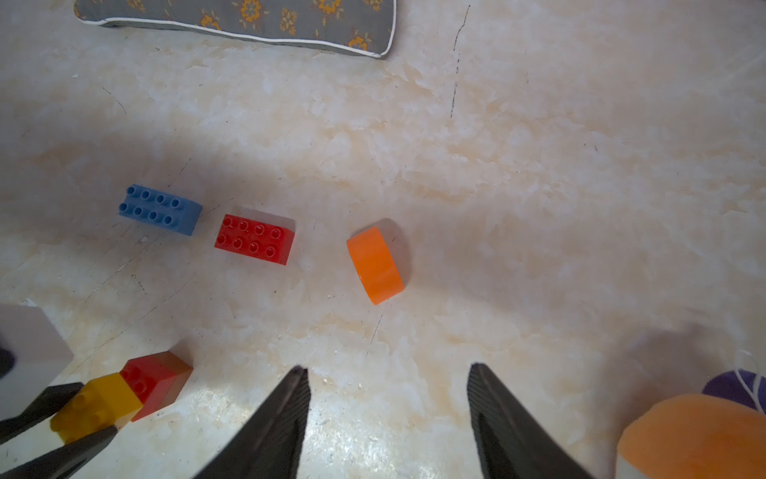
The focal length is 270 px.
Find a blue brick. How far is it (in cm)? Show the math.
Position in the image: (160, 210)
Edge pixels: (155, 225), (165, 193)
Apparent span = √((165 − 155)² + (225 − 193)²) = 34 px
Actual span ≈ 3.1 cm
Distance from the camera = focal length × actual span ÷ apparent span = 270 × 3.1 ÷ 34 = 24.6 cm
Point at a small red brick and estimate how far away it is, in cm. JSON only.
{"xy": [145, 375], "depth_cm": 21.1}
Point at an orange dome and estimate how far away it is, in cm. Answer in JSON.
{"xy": [375, 266], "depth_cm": 23.1}
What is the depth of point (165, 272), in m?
0.270
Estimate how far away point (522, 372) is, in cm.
24.3
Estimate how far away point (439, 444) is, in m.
0.233
